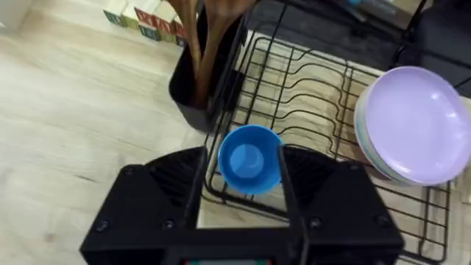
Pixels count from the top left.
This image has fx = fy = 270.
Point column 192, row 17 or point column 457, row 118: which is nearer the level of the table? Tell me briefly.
Point column 457, row 118 is lower.
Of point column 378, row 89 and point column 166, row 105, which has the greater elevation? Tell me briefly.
Point column 378, row 89 is higher.
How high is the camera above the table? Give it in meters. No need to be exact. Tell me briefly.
The camera is at 0.41 m.
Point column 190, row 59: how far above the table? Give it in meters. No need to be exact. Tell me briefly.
It's 0.11 m up.
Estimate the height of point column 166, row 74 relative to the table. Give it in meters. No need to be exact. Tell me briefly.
Its height is 0.00 m.
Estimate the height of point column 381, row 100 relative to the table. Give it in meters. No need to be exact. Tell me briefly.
Its height is 0.05 m.
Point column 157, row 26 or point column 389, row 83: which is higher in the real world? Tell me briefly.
It's point column 389, row 83.
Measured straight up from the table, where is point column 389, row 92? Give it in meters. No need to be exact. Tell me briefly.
It's 0.05 m up.
